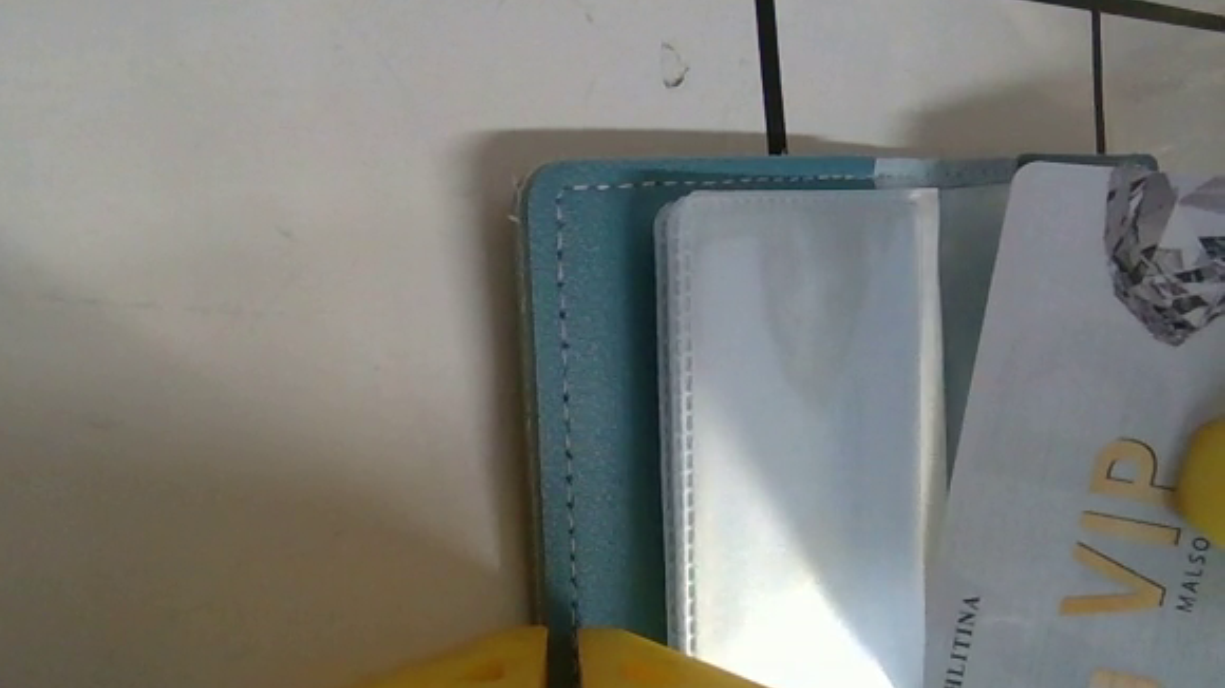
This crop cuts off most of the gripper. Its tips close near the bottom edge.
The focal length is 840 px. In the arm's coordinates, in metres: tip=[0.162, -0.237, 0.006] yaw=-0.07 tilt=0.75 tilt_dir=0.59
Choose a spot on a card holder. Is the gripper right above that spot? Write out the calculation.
Card holder: at (602, 486)
Spot straight below the gripper: (547, 662)
Offset right in the image: about 0.004 m
Offset up in the image: about 0.020 m
Image right, in the arm's axes = (cos(yaw), sin(yaw)) = (cos(-0.07), sin(-0.07)) = (0.998, -0.070)
Image up, in the arm's axes = (-sin(yaw), cos(yaw)) = (0.070, 0.998)
Move = offset right * image right + offset up * image up = 0.004 * (0.998, -0.070) + 0.020 * (0.070, 0.998) = (0.005, 0.020) m
Goal = tip + move = (0.162, -0.237) + (0.005, 0.020) = (0.167, -0.217) m
Distance to move = sqrt(0.005^2 + 0.020^2) = 0.021 m
Lined up (within 0.02 m)? 0.021 >= 0.02, so no
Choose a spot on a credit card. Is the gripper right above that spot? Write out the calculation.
Credit card: at (1076, 528)
Spot straight below the gripper: (547, 662)
Offset right in the image: about 0.075 m
Offset up in the image: about 0.009 m
Image right, in the arm's axes = (cos(yaw), sin(yaw)) = (cos(-0.07), sin(-0.07)) = (0.998, -0.070)
Image up, in the arm's axes = (-sin(yaw), cos(yaw)) = (0.070, 0.998)
Move = offset right * image right + offset up * image up = 0.075 * (0.998, -0.070) + 0.009 * (0.070, 0.998) = (0.075, 0.004) m
Goal = tip + move = (0.162, -0.237) + (0.075, 0.004) = (0.237, -0.233) m
Distance to move = sqrt(0.075^2 + 0.004^2) = 0.075 m
Lined up (within 0.02 m)? 0.075 >= 0.02, so no
